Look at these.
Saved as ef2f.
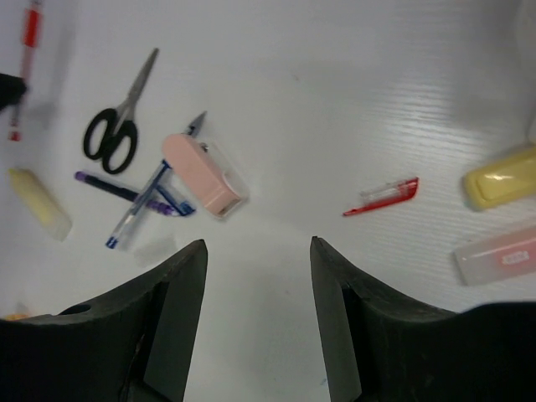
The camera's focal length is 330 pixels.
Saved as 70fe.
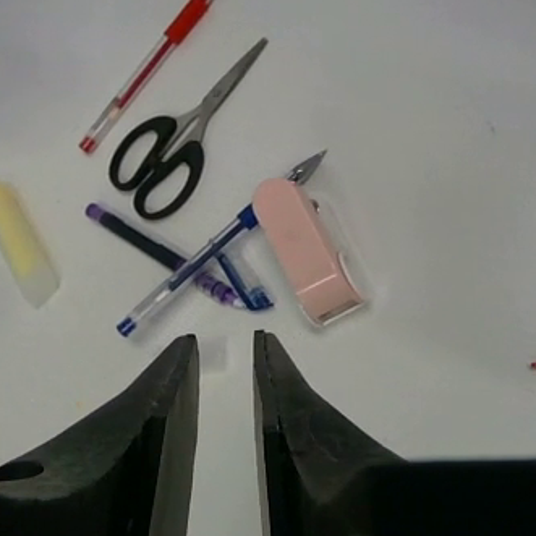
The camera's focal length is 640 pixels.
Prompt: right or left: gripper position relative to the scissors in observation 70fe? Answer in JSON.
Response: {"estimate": "right"}

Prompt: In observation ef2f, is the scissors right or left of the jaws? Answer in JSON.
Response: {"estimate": "left"}

